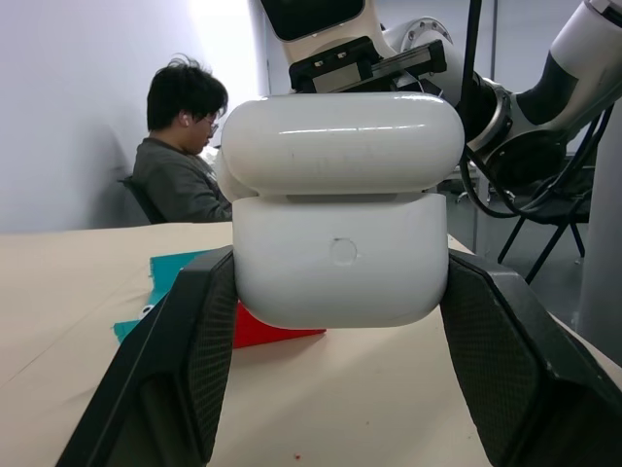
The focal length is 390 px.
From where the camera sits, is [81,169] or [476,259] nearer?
[476,259]

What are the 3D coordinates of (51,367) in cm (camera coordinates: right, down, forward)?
(-18.1, 9.3, 26.5)

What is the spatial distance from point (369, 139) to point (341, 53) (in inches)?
5.02

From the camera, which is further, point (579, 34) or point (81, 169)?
point (81, 169)

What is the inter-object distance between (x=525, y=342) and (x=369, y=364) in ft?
0.662

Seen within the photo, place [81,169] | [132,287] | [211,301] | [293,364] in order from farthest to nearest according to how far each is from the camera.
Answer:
1. [81,169]
2. [132,287]
3. [293,364]
4. [211,301]

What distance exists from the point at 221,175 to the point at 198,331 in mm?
39

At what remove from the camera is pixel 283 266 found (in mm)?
86

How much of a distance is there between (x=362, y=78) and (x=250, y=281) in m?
0.141

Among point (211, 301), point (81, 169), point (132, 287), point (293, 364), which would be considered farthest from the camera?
point (81, 169)

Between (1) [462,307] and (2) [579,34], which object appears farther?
(2) [579,34]

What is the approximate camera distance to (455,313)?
3.45 inches

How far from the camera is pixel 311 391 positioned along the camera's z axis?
0.226 meters

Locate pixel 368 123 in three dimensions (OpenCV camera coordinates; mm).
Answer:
(12, -22, 77)

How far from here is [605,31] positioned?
10.71 inches

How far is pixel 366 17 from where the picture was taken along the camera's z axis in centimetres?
17.7

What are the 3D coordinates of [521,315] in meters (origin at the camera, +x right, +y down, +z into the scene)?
(0.036, 0.014, 0.065)

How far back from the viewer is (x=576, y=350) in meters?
0.061

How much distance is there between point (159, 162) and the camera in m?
0.915

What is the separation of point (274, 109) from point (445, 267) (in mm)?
52

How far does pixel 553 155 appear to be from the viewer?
318 mm

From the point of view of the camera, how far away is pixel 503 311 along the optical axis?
2.65 inches

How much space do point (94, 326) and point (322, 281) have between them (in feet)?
1.004
